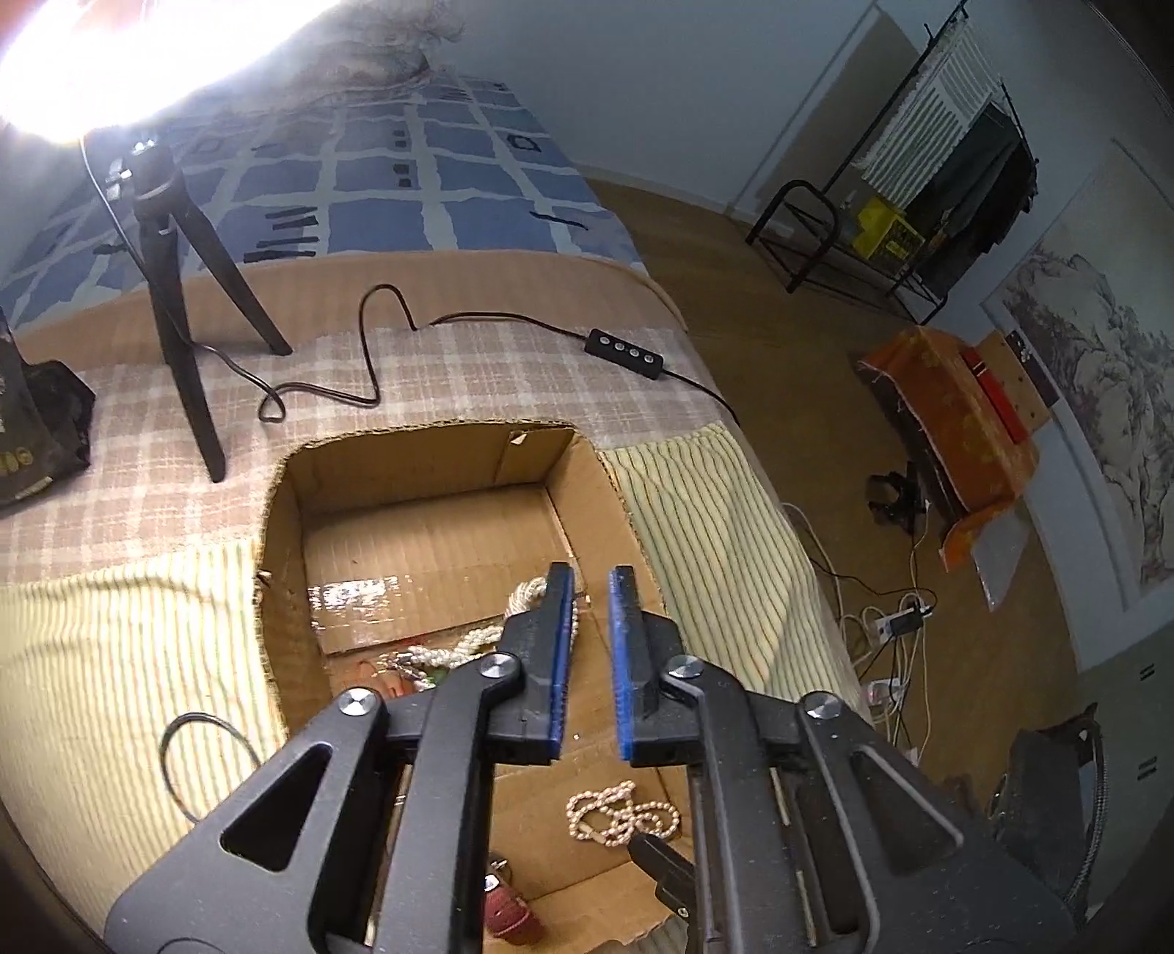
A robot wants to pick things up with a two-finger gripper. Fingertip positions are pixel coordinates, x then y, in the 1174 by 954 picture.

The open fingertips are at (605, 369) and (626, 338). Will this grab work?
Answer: Yes

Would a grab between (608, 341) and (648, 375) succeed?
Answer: No

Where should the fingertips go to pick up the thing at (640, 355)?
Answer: [[638, 385], [641, 341]]

